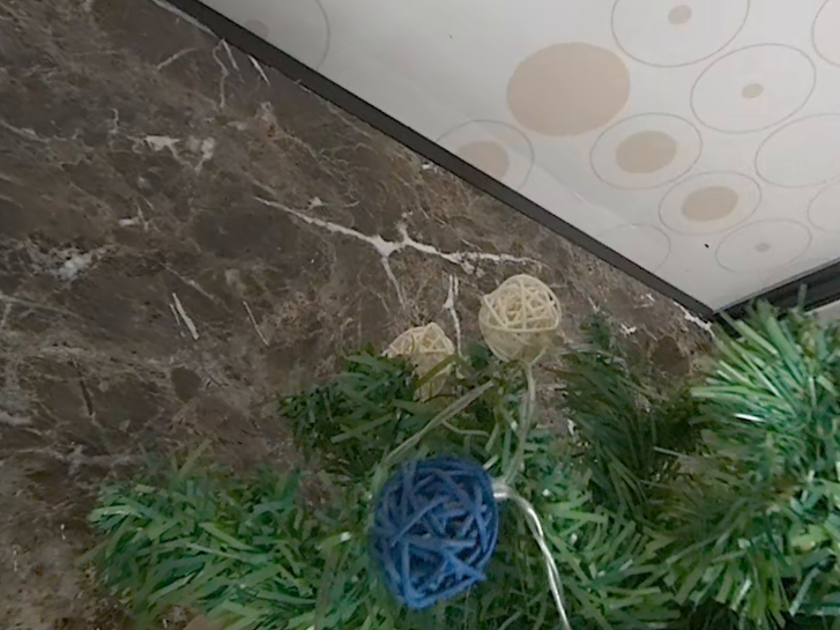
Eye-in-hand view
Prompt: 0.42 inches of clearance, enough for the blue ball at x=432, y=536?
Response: No.

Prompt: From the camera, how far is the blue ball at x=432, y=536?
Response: 16.0 centimeters.

